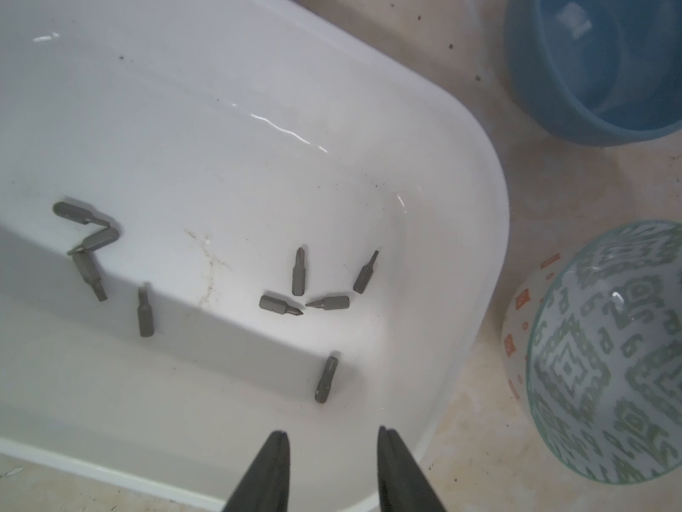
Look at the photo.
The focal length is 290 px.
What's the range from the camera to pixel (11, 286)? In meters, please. 0.143
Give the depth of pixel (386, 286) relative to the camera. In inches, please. 6.7
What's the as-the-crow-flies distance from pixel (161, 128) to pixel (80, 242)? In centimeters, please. 7.0
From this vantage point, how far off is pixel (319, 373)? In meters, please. 0.168
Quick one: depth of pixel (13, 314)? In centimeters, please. 14.3
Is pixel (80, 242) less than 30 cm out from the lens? yes
